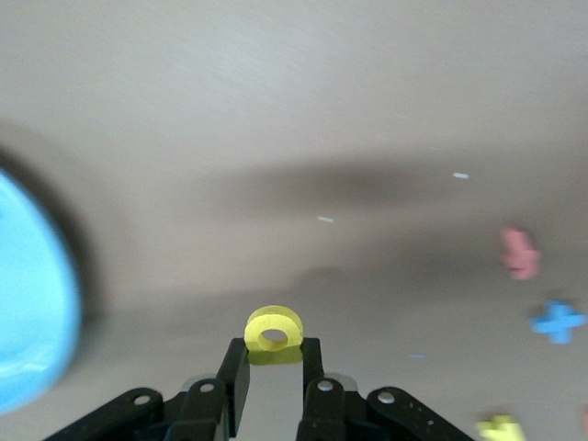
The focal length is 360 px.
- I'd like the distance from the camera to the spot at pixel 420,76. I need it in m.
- 0.200 meters
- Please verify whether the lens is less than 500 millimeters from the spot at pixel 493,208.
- Yes
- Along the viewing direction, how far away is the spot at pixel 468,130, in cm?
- 20.8 centimeters
